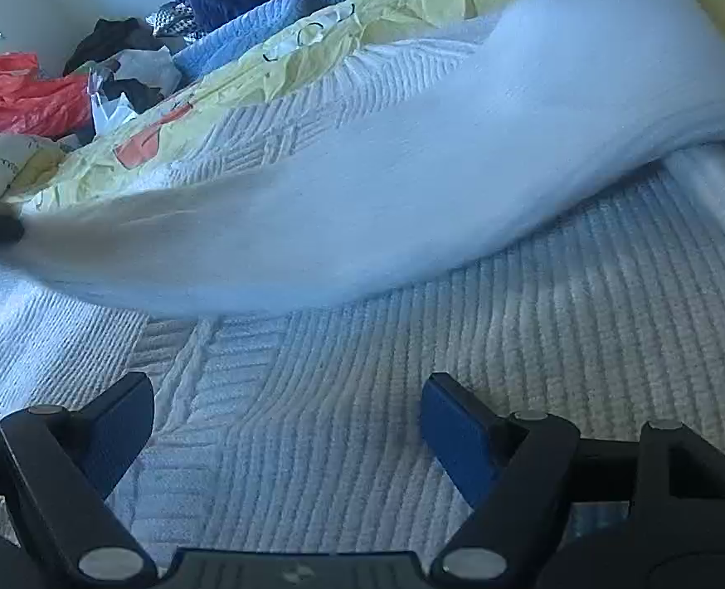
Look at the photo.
Distance from camera: which is greater, the spot at pixel (7, 28) or the spot at pixel (598, 121)?
Answer: the spot at pixel (7, 28)
Can you tell if the spot at pixel (694, 260) is closer to the camera than the spot at pixel (205, 80)?
Answer: yep
Which object lies further away from the lens, the spot at pixel (154, 539) or the spot at pixel (441, 484)?
Answer: the spot at pixel (154, 539)
